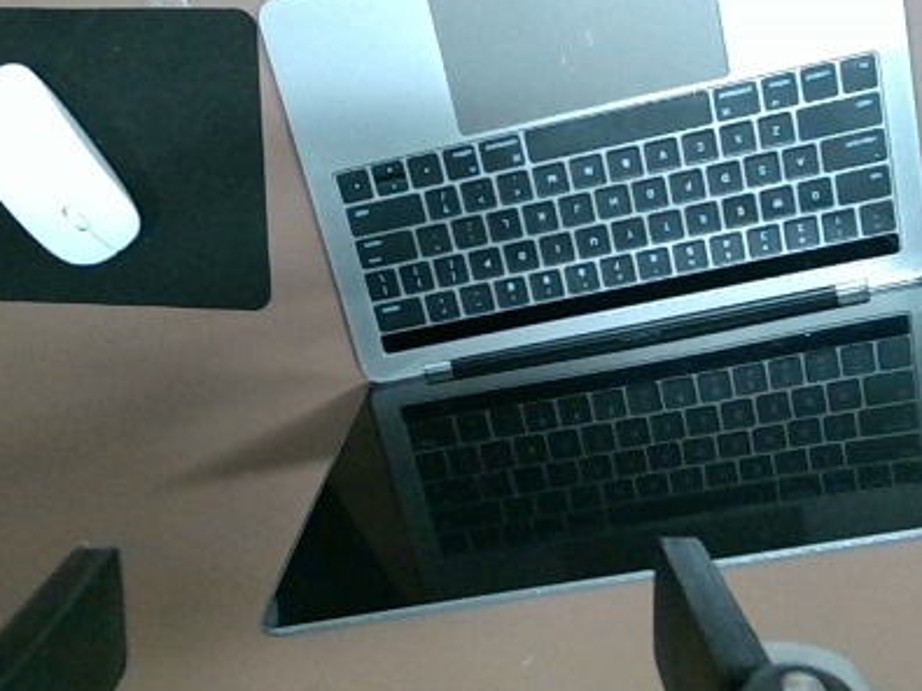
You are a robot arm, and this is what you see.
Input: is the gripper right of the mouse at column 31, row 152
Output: Yep
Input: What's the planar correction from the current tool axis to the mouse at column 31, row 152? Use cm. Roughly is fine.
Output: 20 cm left; 7 cm up
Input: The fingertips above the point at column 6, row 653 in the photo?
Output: Yep
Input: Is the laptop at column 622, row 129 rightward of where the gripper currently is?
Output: Yep
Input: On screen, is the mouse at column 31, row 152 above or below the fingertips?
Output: Above
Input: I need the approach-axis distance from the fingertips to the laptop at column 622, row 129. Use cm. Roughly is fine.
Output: 29 cm
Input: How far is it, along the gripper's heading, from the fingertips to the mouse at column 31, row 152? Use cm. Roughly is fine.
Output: 30 cm
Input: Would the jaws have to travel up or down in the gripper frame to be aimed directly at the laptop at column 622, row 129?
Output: Up
